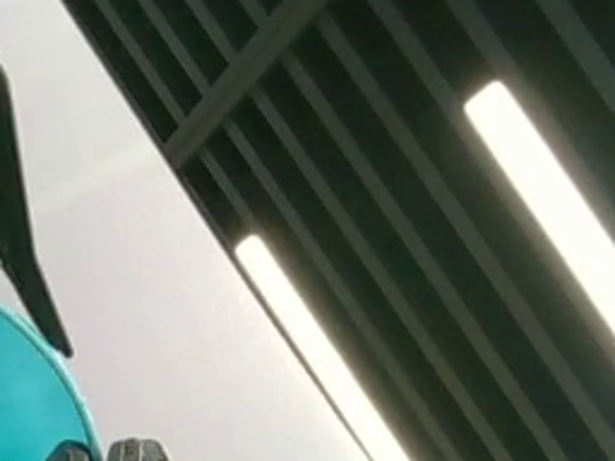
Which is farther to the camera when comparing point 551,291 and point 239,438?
point 551,291

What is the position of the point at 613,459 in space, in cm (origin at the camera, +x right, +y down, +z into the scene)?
(66.0, 50.4, 213.7)

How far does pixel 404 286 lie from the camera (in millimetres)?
2372

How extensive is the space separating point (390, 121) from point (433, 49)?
0.611 ft

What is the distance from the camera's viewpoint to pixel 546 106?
76.13 inches

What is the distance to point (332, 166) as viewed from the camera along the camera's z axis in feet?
7.810

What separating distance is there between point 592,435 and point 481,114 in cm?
78.9

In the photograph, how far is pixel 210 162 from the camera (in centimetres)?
263.8

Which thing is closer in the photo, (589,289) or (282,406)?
(282,406)

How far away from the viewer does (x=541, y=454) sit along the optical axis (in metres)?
2.363

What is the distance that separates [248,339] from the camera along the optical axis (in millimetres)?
852

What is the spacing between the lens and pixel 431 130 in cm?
214.1

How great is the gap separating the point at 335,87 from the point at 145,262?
149.0 cm

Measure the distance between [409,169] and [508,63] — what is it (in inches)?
15.53

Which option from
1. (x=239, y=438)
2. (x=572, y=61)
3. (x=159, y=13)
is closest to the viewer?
(x=239, y=438)

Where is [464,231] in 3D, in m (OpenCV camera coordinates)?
(0.333, 0.009, 2.148)

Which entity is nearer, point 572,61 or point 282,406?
point 282,406

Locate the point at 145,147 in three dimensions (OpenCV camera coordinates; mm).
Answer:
(-151, -76, 875)

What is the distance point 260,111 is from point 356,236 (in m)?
0.396

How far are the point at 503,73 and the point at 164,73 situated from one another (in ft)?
3.317

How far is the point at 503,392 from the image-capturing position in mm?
2339

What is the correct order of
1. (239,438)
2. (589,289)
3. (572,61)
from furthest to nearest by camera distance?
(589,289) → (572,61) → (239,438)

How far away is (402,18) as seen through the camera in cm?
202.3
